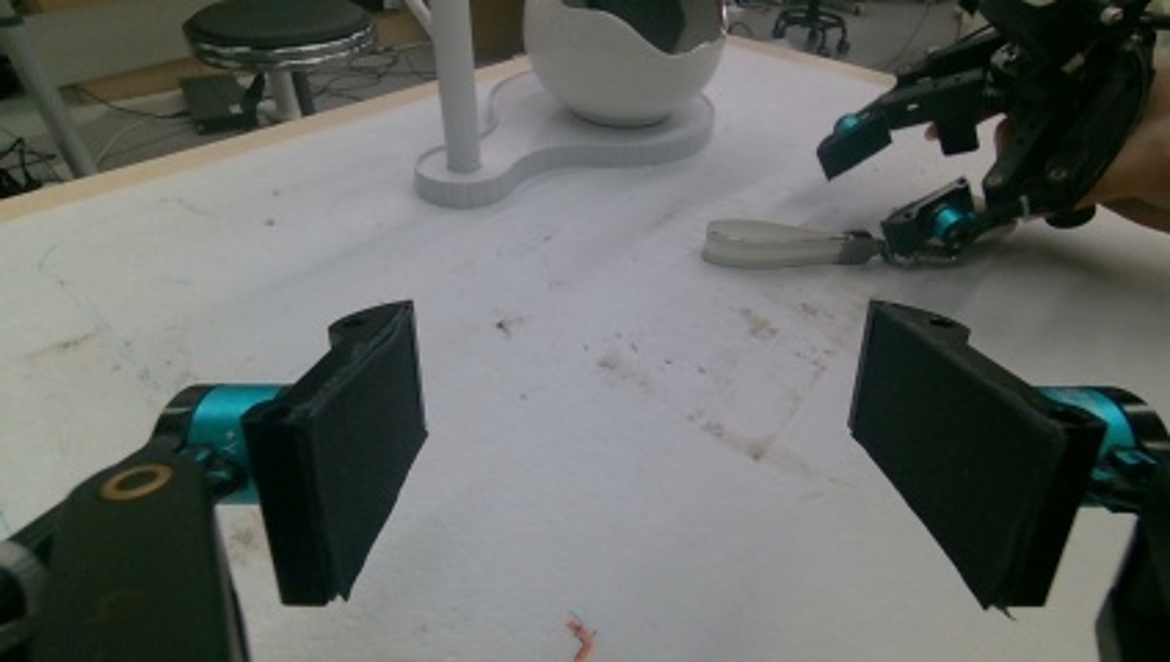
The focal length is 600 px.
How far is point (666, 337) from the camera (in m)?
0.267
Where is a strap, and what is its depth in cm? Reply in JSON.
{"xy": [771, 244], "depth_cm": 30.4}
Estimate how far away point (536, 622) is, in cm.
17.0
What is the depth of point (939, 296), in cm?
30.3
